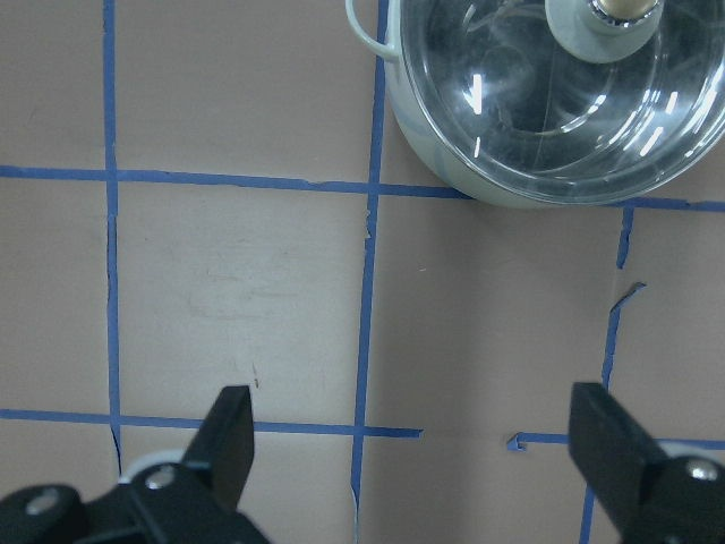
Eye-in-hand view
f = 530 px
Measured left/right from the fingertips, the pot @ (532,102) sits 11 cm to the right.
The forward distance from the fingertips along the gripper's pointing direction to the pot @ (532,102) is 30 cm.
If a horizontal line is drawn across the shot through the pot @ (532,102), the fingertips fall below it.
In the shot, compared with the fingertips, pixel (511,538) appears lower.
